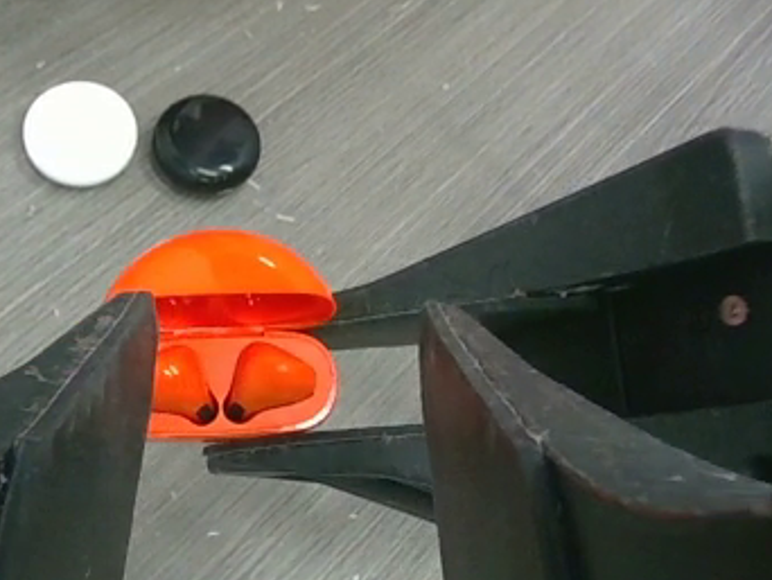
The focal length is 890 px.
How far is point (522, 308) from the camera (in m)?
0.183
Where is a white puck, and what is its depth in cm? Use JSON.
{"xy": [82, 132], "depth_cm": 38.8}
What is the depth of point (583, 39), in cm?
49.7
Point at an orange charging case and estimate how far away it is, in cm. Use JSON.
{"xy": [233, 290], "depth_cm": 17.0}
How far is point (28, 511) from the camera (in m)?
0.078
